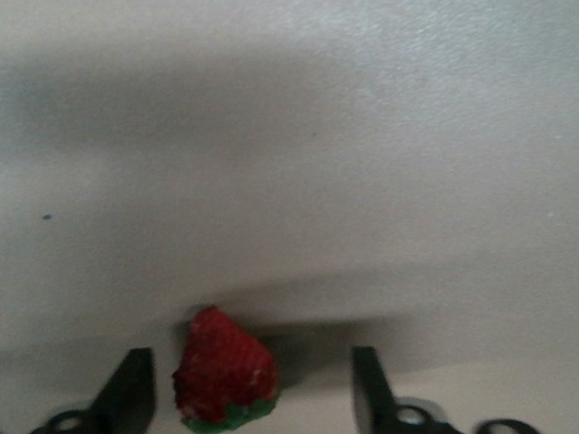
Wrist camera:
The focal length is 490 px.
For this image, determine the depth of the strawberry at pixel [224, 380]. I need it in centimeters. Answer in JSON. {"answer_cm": 14.1}
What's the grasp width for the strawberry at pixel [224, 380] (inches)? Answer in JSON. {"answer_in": 1.2}
